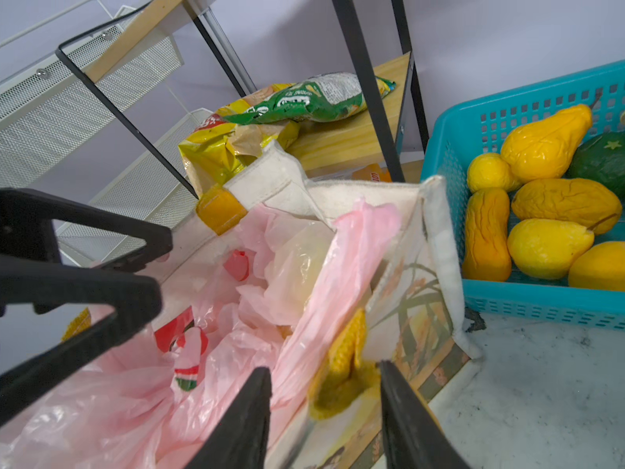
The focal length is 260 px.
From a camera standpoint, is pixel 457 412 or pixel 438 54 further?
pixel 438 54

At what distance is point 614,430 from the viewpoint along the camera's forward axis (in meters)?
0.19

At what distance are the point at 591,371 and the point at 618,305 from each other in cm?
10.5

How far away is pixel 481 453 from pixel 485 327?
0.342 ft

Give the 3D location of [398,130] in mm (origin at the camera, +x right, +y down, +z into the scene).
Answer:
(83, -94, 248)

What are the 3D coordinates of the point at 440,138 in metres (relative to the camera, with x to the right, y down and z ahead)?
(0.160, -0.113, 0.321)

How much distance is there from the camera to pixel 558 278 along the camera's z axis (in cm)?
24.2

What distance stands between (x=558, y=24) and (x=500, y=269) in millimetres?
286

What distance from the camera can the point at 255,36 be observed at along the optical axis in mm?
544

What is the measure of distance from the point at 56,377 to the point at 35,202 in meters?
0.10

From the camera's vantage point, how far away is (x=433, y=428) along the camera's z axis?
64mm

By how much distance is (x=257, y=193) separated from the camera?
0.22 meters

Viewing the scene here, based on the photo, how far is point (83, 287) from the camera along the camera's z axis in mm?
92

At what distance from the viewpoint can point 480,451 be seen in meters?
0.22

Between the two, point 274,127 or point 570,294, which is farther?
point 274,127

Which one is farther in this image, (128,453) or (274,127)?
(274,127)

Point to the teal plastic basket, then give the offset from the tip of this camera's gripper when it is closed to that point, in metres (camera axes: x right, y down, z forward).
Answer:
(559, 302), offset (0.162, -0.006, 0.074)

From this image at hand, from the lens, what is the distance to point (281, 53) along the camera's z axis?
21.23 inches
